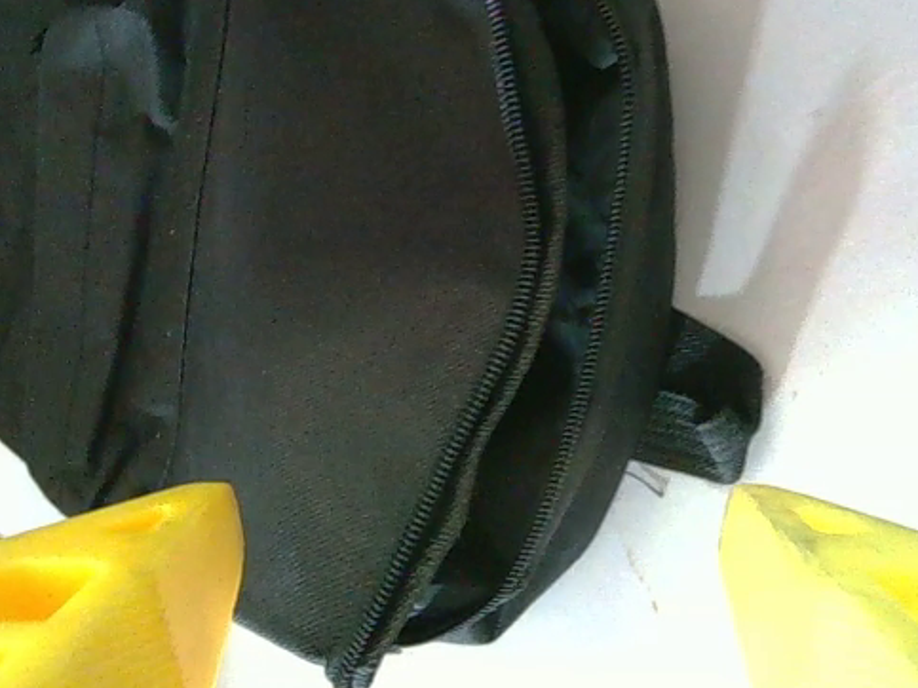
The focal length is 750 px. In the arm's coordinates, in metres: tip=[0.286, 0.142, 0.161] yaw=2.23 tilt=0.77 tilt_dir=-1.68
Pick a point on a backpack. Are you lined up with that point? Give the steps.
Backpack: at (274, 152)
Where the gripper would land, going straight down: (769, 394)
Offset right in the image ≈ -0.124 m
Offset up in the image ≈ 0.071 m
Image right, in the arm's axes = (cos(yaw), sin(yaw)) = (cos(2.23), sin(2.23)) = (-0.612, 0.790)
Image up, in the arm's axes = (-sin(yaw), cos(yaw)) = (-0.790, -0.612)
Move = offset right × image right + offset up × image up = -0.124 × (-0.612, 0.790) + 0.071 × (-0.790, -0.612) = (0.020, -0.141) m
Target = tip + move = (0.286, 0.142) + (0.020, -0.141) = (0.306, 0.001) m
Distance to move = √(0.020² + (-0.141)²) = 0.142 m
Lined up (within 0.02 m)? 0.142 ≥ 0.02, so no
